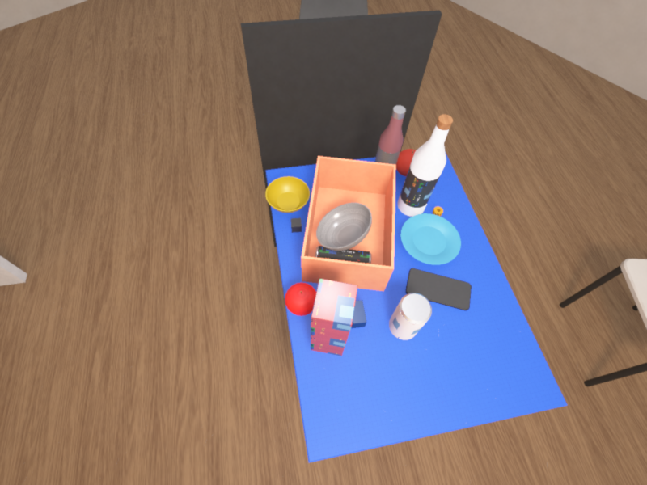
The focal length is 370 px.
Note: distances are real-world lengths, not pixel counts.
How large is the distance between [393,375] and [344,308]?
10.10 inches

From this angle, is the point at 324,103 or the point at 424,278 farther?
the point at 324,103

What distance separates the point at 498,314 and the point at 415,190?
1.166ft

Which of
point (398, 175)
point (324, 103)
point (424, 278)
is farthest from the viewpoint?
point (324, 103)

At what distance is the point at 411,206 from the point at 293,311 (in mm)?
419

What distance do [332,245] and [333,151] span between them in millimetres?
670

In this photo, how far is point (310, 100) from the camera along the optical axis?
123.8 cm

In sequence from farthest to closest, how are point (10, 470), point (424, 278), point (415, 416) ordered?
point (10, 470) → point (424, 278) → point (415, 416)

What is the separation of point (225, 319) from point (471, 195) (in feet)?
5.200

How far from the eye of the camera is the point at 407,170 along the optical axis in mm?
1037

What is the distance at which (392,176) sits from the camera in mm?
938

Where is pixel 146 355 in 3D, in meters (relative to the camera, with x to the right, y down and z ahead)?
(-0.807, 0.515, 1.694)

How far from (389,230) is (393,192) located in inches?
3.73

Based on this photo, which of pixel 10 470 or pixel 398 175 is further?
pixel 10 470

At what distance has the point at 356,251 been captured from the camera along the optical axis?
0.889 meters

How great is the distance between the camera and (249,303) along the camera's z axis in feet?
6.036

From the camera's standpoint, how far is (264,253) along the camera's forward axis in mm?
1987

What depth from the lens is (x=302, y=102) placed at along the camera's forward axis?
1.238 m

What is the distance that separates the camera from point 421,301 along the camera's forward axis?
2.479 ft

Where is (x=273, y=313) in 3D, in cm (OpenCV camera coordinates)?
(-24.4, 34.7, 181.9)

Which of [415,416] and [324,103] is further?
[324,103]

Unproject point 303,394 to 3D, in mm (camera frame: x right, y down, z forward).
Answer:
(-41, 317, 771)

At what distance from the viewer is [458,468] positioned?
1.513 m
